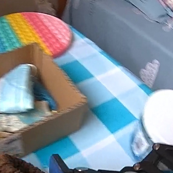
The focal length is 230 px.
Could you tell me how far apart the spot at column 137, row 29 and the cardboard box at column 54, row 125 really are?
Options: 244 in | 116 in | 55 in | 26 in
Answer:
26 in
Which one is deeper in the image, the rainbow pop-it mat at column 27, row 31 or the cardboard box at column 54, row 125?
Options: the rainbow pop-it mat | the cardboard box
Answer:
the rainbow pop-it mat
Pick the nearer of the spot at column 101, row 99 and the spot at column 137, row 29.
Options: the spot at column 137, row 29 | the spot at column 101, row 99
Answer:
the spot at column 101, row 99
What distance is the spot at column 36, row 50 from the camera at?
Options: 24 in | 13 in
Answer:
13 in
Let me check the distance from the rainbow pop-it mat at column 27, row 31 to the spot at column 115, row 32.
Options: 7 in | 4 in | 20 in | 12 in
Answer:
20 in
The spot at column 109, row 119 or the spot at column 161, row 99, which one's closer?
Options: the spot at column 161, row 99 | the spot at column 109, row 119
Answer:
the spot at column 161, row 99
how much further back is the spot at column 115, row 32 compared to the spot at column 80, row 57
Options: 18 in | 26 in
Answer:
18 in
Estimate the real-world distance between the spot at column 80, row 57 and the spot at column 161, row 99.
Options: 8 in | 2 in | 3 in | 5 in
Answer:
8 in
